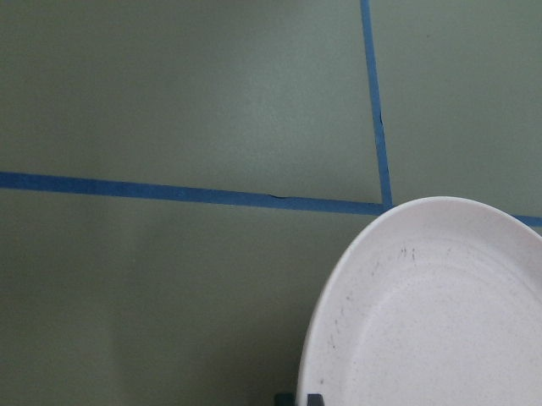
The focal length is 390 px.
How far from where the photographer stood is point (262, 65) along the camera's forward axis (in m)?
0.32

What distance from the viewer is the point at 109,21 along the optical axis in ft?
0.91

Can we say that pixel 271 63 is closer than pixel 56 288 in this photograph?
No

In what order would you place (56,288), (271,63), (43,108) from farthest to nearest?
1. (271,63)
2. (43,108)
3. (56,288)

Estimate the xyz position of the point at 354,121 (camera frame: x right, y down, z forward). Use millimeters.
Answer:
(71, -72, 336)

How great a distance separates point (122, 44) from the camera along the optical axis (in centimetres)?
27.7

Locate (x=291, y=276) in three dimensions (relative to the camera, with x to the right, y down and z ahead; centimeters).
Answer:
(1.4, 5.0, 28.0)

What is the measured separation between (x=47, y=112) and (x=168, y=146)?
76mm

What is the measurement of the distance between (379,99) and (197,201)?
0.19 metres

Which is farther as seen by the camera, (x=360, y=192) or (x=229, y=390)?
(x=360, y=192)

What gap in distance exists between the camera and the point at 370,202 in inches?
12.64

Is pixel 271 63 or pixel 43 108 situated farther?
pixel 271 63

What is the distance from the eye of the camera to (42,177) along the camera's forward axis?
238mm

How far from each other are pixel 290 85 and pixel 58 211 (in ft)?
0.64

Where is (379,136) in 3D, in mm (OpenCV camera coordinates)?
(94, -60, 341)

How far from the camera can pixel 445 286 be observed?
0.24m

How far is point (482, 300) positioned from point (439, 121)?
7.44 inches

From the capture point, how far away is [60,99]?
9.96 inches

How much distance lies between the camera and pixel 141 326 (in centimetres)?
23.8

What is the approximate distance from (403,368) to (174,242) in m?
0.16

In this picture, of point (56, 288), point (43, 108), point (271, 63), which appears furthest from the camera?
point (271, 63)

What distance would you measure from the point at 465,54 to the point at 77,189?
390 millimetres

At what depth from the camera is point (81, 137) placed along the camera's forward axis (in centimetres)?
25.2
